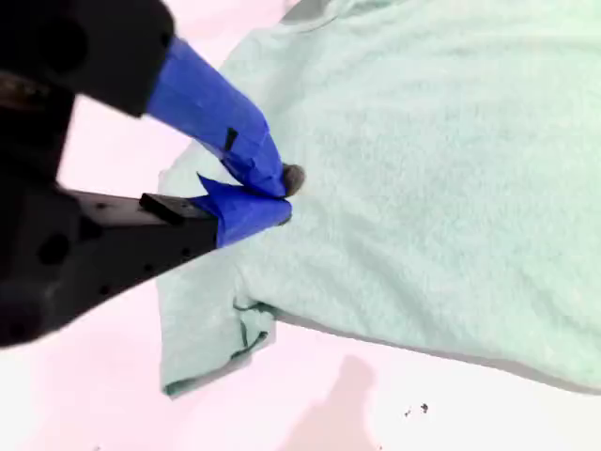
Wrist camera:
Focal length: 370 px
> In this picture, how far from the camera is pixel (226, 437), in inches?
6.5 inches
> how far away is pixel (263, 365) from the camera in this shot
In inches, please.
6.7 inches
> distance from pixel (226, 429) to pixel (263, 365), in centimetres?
3.3 centimetres
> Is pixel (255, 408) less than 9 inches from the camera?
Yes
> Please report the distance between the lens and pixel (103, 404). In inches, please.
8.4 inches
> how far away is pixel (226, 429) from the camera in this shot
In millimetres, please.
167 millimetres
